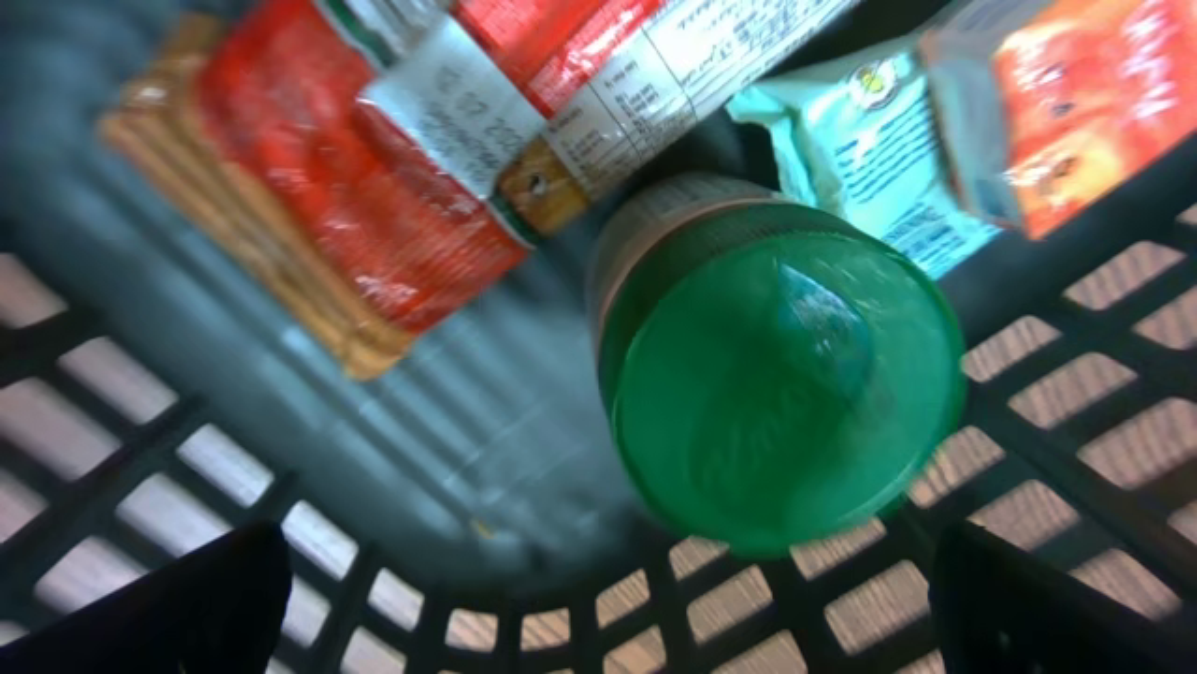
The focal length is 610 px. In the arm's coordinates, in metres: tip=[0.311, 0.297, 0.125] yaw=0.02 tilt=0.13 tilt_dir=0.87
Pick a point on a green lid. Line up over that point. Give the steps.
Green lid: at (782, 347)
Spot straight below the gripper: (570, 330)
Gap right in the image: about 0.036 m
Gap up in the image: about 0.025 m (as if seen from straight overhead; perspective puts the point's pixel below the landing spot)
Image right, in the arm's axes = (cos(yaw), sin(yaw)) = (cos(0.02), sin(0.02)) = (1.000, 0.020)
Image up, in the arm's axes = (-sin(yaw), cos(yaw)) = (-0.020, 1.000)
Move = gap right * image right + gap up * image up = 0.036 * (1.000, 0.020) + 0.025 * (-0.020, 1.000) = (0.035, 0.026) m
New position = tip + move = (0.311, 0.297) + (0.035, 0.026) = (0.346, 0.323) m
Length of the move = sqrt(0.035^2 + 0.026^2) = 0.044 m
Lined up before moving (within 0.02 m)? 0.044 >= 0.02, so no
